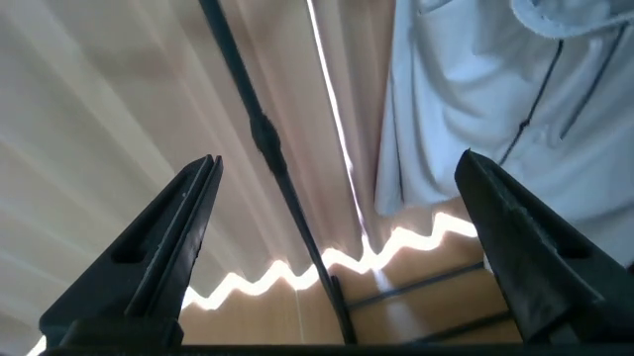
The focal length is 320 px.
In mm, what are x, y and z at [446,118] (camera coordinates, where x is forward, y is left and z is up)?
(623, -266, 121)

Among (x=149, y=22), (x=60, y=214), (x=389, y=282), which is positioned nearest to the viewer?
(x=149, y=22)

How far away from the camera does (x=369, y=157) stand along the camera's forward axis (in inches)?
35.60

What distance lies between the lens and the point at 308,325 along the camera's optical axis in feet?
3.73

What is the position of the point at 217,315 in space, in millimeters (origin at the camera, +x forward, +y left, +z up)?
(1257, 364, -535)

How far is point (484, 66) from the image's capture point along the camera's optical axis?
0.49m

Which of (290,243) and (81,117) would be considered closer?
(81,117)

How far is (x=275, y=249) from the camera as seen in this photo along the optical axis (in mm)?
1191

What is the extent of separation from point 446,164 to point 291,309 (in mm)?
813

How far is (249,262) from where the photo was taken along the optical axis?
48.05 inches

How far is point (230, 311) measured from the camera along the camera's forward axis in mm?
1252

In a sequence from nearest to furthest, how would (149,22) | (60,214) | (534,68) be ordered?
1. (534,68)
2. (149,22)
3. (60,214)

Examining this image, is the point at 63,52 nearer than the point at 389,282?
Yes

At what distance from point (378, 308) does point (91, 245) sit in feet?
3.10

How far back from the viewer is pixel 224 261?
3.874 ft

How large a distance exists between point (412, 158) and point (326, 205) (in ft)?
1.18

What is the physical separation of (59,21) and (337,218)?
2.810ft

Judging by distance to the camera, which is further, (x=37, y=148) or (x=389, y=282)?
(x=389, y=282)

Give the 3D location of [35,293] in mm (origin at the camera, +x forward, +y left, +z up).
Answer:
(1085, 930, -385)

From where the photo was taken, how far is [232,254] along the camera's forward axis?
1.16 metres

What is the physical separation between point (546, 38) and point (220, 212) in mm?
865

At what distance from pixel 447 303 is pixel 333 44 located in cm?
90.3

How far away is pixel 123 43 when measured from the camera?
0.60m
